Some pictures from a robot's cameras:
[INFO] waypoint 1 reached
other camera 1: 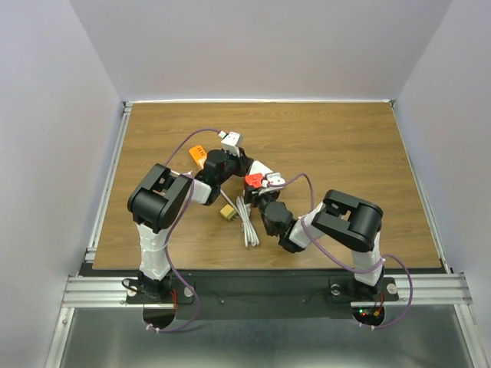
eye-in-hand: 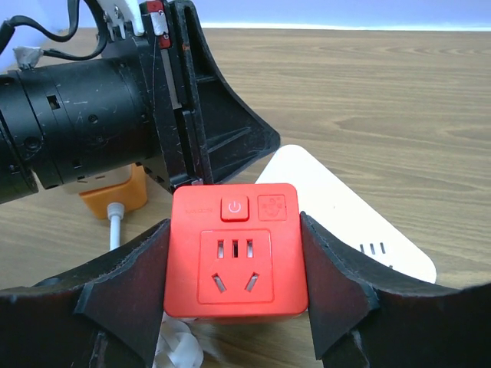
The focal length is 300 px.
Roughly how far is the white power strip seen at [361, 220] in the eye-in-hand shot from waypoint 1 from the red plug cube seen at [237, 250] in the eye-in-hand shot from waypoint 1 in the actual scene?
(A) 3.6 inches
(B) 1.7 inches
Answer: (A)
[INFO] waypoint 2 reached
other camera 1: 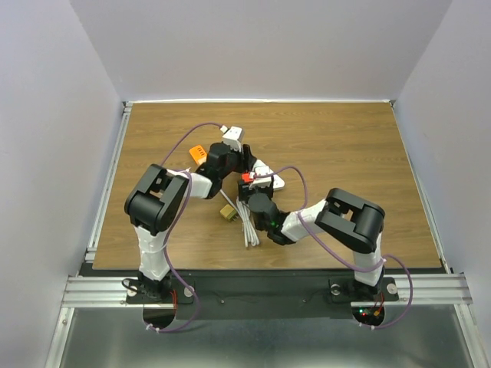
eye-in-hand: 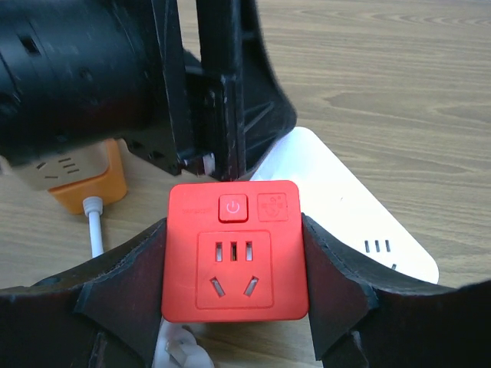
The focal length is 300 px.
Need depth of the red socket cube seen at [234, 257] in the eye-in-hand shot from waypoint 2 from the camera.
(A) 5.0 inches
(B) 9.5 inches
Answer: (A)
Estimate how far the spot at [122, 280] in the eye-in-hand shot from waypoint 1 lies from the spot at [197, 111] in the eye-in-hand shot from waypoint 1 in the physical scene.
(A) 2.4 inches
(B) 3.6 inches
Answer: (B)
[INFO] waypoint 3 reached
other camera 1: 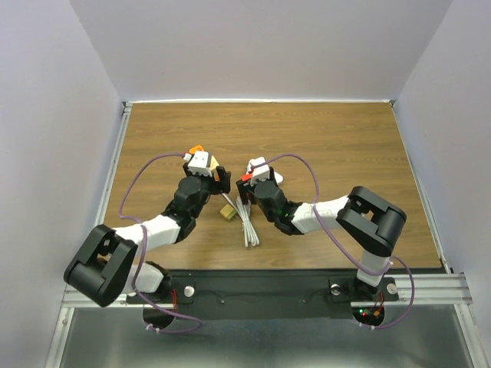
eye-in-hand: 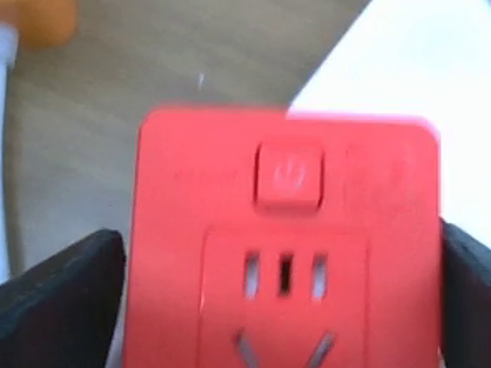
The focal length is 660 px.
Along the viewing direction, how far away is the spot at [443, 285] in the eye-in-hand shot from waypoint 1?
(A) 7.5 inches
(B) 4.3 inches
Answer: (A)
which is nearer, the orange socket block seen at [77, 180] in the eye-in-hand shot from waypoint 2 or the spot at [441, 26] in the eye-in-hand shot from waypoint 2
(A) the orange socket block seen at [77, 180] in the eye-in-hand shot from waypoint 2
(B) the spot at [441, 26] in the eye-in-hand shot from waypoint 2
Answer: (A)
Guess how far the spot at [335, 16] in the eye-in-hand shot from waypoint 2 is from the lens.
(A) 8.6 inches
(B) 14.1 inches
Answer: (B)
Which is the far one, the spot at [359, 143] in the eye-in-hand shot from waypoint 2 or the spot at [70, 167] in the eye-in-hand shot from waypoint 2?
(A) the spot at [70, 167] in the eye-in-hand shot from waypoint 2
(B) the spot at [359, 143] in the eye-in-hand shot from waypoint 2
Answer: (B)
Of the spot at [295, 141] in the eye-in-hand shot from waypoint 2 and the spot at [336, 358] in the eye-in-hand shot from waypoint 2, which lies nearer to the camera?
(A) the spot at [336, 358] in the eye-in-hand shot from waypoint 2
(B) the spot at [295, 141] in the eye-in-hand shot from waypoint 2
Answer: (A)
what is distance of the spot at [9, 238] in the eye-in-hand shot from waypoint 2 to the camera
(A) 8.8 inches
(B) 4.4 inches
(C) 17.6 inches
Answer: (A)
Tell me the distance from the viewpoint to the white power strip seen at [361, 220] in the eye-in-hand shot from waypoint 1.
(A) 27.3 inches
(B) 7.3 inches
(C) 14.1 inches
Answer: (B)
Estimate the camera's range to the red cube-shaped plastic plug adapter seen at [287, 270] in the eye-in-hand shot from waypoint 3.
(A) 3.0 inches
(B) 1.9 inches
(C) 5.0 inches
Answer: (C)
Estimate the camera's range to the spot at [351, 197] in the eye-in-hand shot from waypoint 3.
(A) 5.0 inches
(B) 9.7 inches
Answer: (A)
